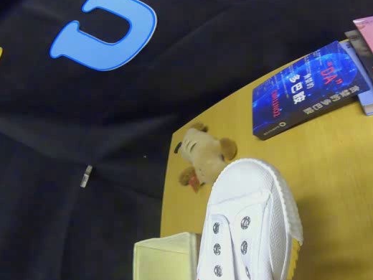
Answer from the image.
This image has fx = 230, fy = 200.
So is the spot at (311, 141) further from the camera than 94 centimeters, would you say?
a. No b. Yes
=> a
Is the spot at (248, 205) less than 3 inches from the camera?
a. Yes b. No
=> b
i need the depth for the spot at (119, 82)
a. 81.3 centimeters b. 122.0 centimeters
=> a
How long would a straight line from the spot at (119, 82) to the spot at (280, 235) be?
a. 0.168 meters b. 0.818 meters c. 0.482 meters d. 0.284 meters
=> b
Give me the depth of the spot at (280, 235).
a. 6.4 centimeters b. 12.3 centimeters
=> b
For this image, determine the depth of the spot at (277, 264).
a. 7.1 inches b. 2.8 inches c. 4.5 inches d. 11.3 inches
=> c
